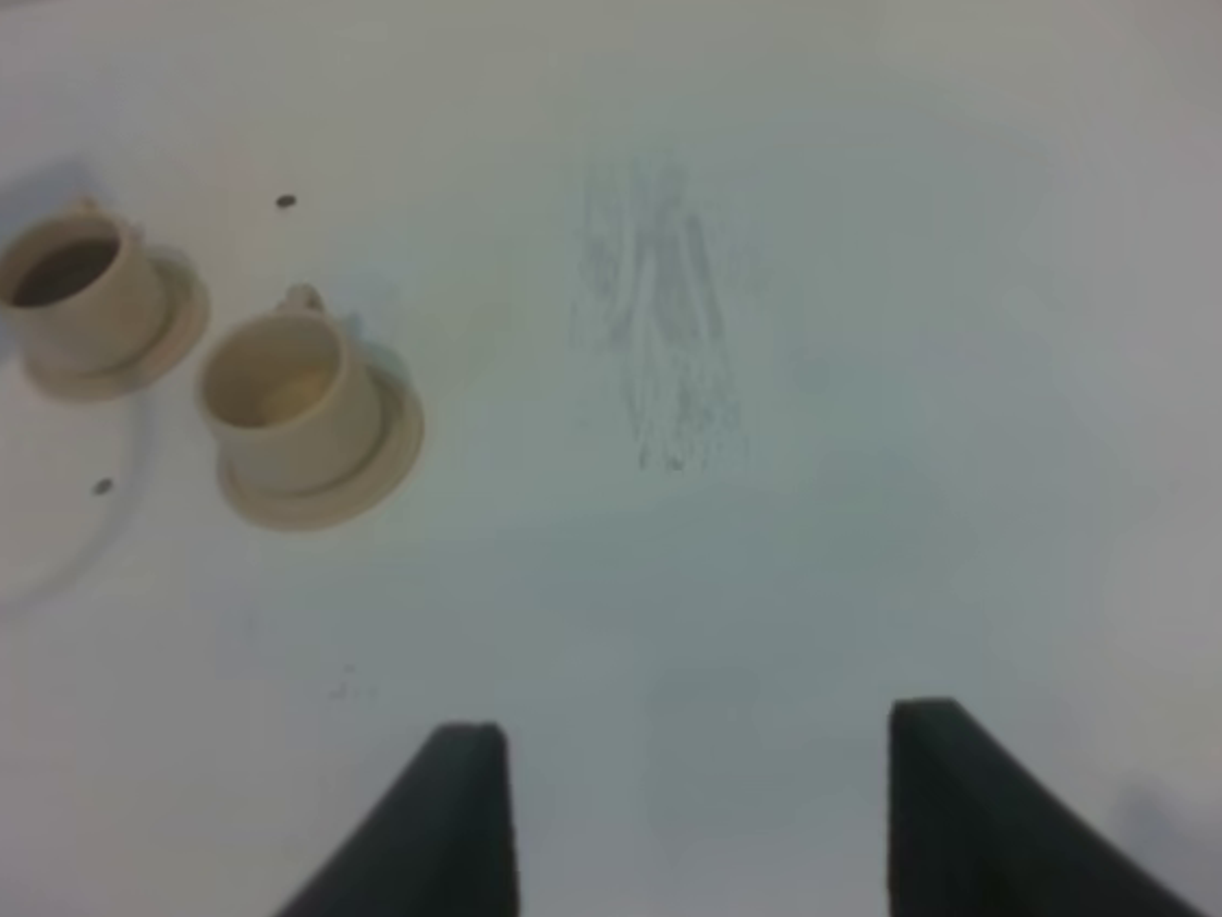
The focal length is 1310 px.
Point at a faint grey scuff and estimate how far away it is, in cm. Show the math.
Position in the image: (645, 299)
Opposite edges: (573, 332), (718, 305)
Apparent size = √((718 - 573)² + (332 - 305)²) = 147 px
Physical size ≈ 5.8 cm
Distance from the camera = focal length × physical size / apparent size = 1310 × 5.8 / 147 = 51.7 cm
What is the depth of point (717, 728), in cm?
40.1
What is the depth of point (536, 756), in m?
0.405
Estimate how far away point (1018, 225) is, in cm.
51.3
